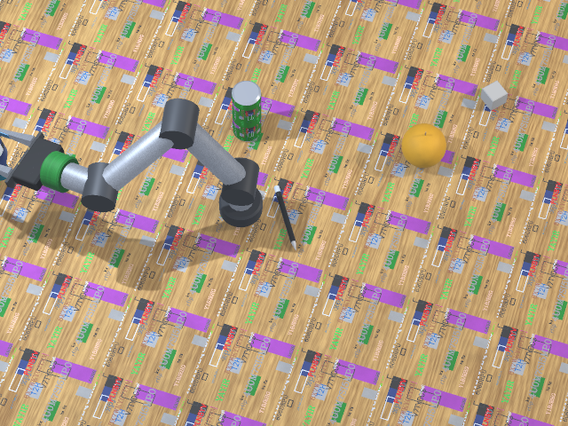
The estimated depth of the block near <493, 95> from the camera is 12 ft.
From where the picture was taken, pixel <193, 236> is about 11 ft away.
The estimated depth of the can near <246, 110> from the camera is 11 ft.
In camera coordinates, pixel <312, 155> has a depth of 12 ft.
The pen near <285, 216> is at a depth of 11 ft.
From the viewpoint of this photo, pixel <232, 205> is 11 ft away.
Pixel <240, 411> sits 11 ft from the camera.
